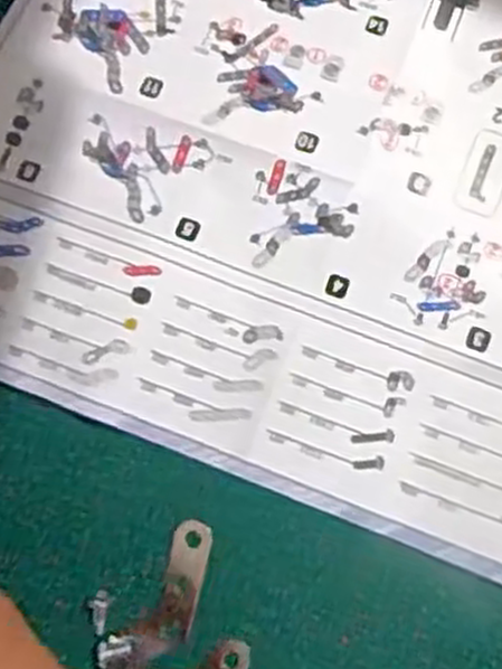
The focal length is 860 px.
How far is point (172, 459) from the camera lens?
0.234 m

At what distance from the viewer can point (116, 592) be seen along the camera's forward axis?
23.0cm

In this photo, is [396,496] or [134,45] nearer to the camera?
[396,496]

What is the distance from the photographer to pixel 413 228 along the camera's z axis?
0.743 feet

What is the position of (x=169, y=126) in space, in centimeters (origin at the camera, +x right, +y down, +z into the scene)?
(-2.3, -5.8, 24.1)

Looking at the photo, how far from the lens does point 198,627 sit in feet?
0.746

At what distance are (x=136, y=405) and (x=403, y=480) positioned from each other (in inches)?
2.84

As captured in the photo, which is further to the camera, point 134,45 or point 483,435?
point 134,45

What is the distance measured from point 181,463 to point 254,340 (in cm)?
3.7

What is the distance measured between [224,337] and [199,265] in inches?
0.82

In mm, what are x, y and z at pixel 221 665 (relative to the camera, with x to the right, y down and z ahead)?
(-6, 81, 226)

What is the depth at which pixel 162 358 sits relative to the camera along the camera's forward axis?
9.25 inches

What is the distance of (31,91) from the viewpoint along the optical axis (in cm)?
24.9

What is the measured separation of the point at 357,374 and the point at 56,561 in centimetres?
8.9

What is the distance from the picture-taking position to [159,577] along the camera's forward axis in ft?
0.755

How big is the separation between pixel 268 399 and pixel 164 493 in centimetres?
3.6

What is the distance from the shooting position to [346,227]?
0.230 meters

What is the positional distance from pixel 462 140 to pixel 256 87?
0.196 ft

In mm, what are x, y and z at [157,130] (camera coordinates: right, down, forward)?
(-26, -57, 242)

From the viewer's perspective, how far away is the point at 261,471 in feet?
0.751
